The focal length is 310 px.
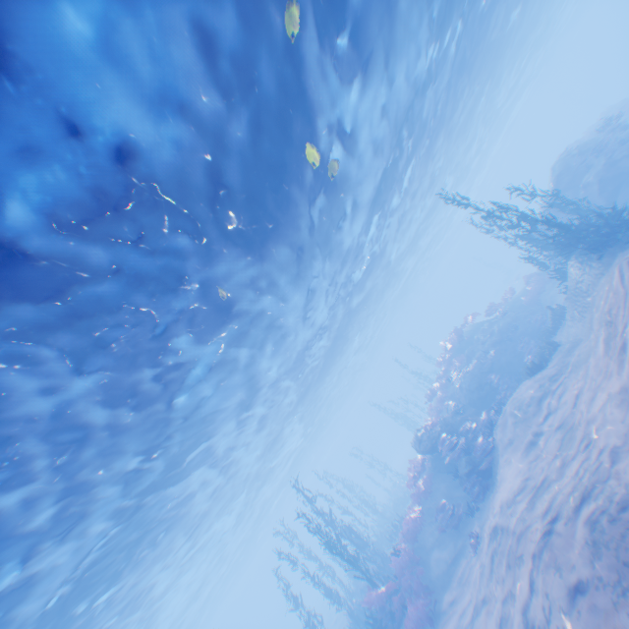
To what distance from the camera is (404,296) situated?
52562 millimetres

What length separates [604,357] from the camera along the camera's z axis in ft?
28.3

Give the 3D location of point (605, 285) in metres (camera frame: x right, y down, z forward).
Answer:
(8.93, -0.89, 9.64)

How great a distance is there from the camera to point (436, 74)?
17.9 meters

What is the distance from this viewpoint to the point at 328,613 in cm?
3378

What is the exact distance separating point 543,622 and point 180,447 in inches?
556

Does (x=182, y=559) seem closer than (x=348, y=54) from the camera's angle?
No

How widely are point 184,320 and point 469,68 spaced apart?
25.7 meters

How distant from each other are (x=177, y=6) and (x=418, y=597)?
2053cm

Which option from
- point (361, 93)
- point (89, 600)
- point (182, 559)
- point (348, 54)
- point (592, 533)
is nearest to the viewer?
point (592, 533)

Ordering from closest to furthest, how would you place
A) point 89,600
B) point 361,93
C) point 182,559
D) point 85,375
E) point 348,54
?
point 85,375 < point 348,54 < point 361,93 < point 89,600 < point 182,559

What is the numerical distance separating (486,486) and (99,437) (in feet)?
50.8

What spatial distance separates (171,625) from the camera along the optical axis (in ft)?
107

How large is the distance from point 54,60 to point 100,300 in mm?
4816

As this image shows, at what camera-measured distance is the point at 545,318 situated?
69.4 feet

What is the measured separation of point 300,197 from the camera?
12828mm

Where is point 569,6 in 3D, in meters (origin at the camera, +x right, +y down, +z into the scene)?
(35.05, -42.34, 43.22)

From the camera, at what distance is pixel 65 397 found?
845cm

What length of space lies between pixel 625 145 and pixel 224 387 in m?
27.0

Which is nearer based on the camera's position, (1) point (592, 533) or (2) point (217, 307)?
(1) point (592, 533)

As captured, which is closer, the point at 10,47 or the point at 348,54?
the point at 10,47

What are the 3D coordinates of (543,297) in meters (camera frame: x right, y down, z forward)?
(16.74, -1.25, 22.94)

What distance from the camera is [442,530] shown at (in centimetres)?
1507
